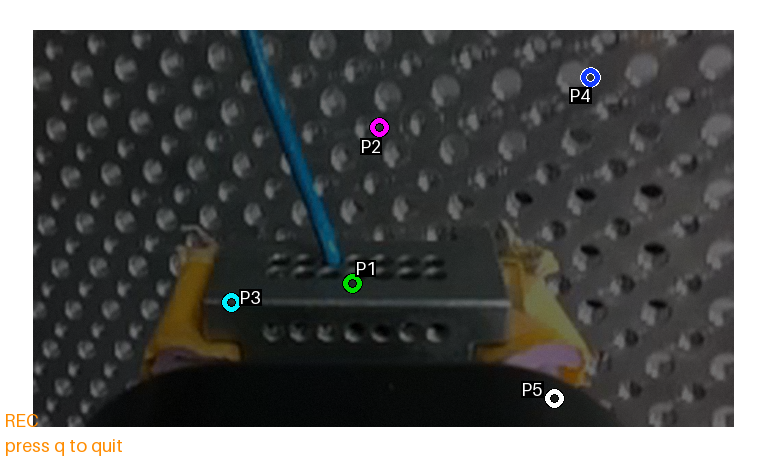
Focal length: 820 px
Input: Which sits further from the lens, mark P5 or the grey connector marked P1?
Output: The grey connector marked P1
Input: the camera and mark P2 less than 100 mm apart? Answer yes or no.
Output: No
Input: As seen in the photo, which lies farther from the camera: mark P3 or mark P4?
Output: Mark P4
